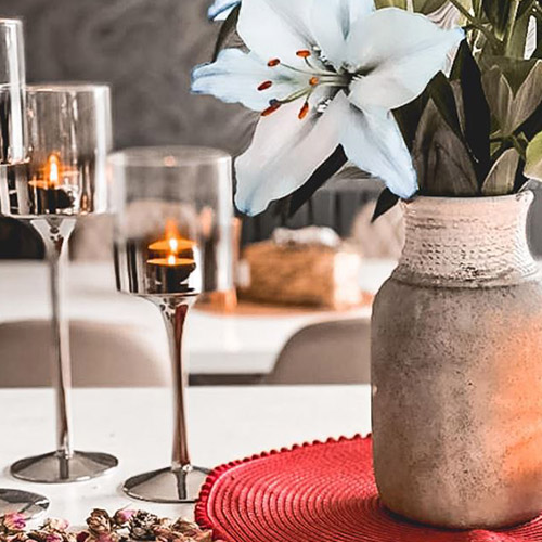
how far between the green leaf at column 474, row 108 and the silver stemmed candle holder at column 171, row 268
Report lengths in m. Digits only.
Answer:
0.28
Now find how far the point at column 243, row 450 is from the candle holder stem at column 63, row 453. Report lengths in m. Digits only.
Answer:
0.14
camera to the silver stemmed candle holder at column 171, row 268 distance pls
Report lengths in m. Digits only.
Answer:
1.44
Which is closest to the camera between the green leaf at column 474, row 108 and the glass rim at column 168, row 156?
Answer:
green leaf
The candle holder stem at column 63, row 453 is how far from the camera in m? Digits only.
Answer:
1.58
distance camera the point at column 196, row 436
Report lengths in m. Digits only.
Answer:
1.67
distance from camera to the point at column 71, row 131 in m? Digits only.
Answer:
1.51
